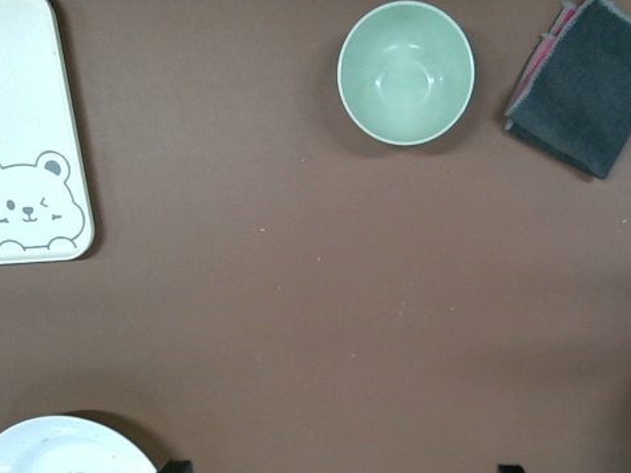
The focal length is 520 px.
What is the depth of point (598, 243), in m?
0.53
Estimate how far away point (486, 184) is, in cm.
52.1
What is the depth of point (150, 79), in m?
0.51
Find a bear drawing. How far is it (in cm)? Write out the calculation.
Location: (29, 210)
Edge pixels: (25, 164), (31, 248)
Span in the image = √((31 − 25)² + (248 − 164)²) = 84 px
Physical span ≈ 8.8 cm
Depth = focal length × physical span / span in the image = 520 × 8.8 / 84 = 54.5 cm
